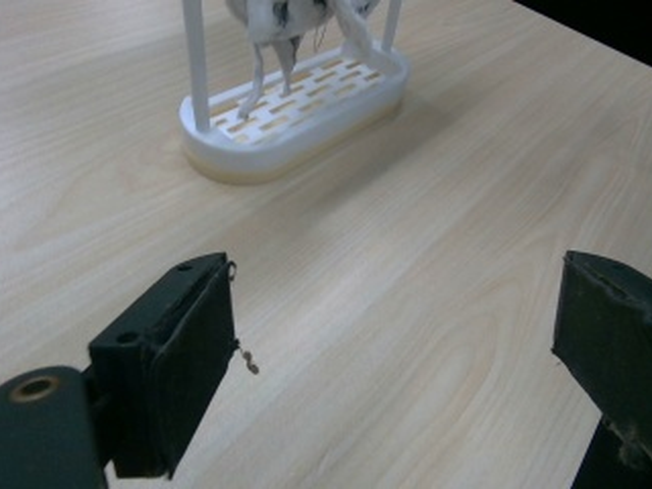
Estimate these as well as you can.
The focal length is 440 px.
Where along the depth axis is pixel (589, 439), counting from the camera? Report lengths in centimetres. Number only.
17.9
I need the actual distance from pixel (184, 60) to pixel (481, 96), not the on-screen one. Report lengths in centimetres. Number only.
22.3
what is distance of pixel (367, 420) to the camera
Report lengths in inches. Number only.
7.0
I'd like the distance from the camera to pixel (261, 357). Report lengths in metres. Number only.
0.189
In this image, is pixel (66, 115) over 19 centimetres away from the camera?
yes
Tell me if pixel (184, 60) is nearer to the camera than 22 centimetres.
no
